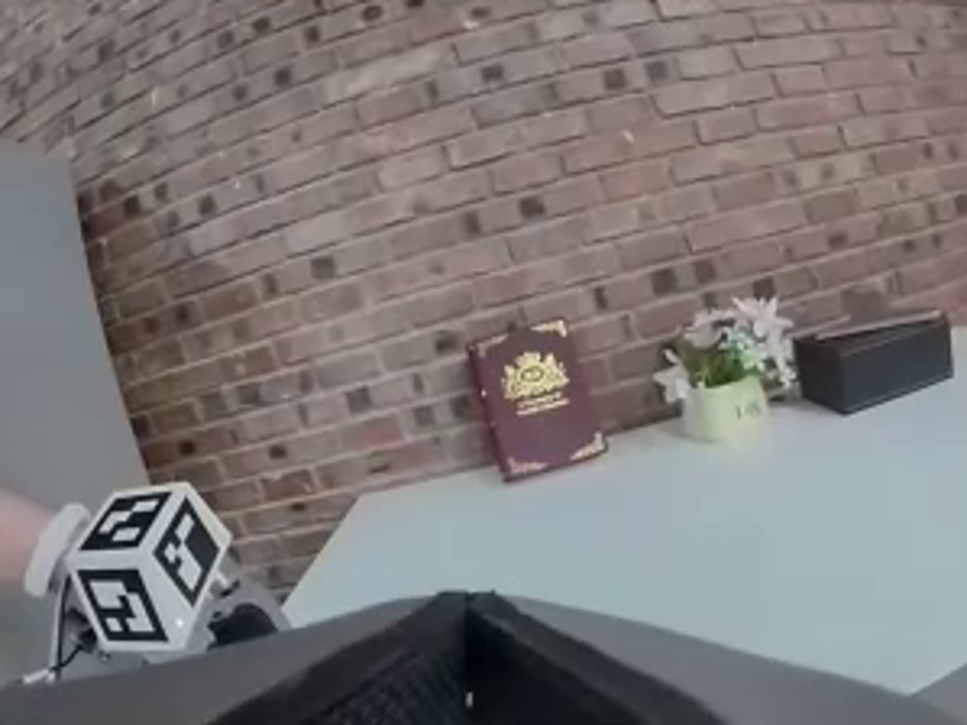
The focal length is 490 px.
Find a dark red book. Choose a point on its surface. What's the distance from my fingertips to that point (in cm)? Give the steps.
Where the fingertips would meet: pixel (437, 582), depth: about 10.7 cm
Dark red book: pixel (532, 383), depth: about 73.0 cm
Forward = object depth - fingertip depth = 73.0 - 10.7 = 62.3 cm
Right of the fingertips: about 10.4 cm
Down from the fingertips: about -0.6 cm
Distance = sqrt(forward^2 + right^2 + down^2) = sqrt(62.3^2 + 10.4^2 + (-0.6)^2) = 63.2 cm
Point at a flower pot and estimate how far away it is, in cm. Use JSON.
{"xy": [716, 412], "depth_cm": 63.3}
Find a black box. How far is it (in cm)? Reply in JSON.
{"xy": [855, 367], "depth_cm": 55.5}
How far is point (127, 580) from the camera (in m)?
0.23
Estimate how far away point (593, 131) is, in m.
0.76
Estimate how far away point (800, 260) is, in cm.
76.3
